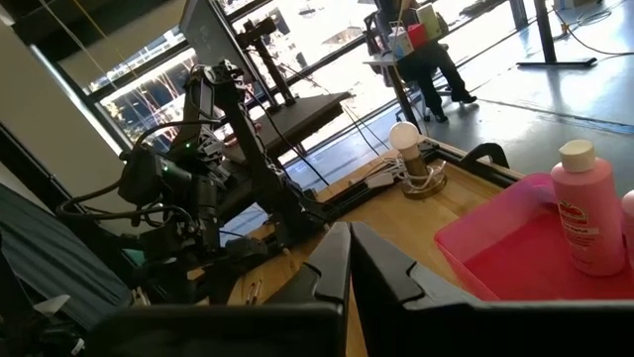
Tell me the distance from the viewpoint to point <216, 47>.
about 110.5 centimetres

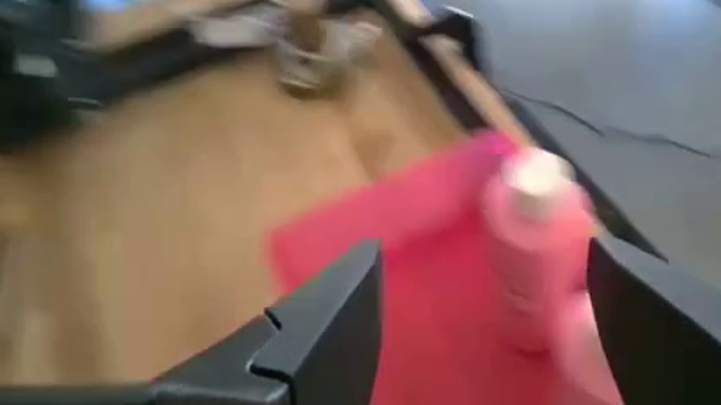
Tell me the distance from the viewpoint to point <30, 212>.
about 55.0 centimetres

